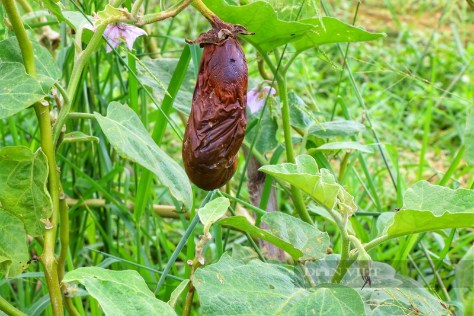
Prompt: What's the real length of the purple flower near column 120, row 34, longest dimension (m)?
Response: 0.066 metres

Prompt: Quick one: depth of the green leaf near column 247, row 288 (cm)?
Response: 58.3 centimetres

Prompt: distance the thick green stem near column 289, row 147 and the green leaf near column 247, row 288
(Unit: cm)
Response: 24.0 centimetres

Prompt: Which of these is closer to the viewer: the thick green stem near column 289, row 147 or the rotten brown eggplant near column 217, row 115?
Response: the rotten brown eggplant

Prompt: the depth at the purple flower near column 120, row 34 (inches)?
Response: 26.6 inches

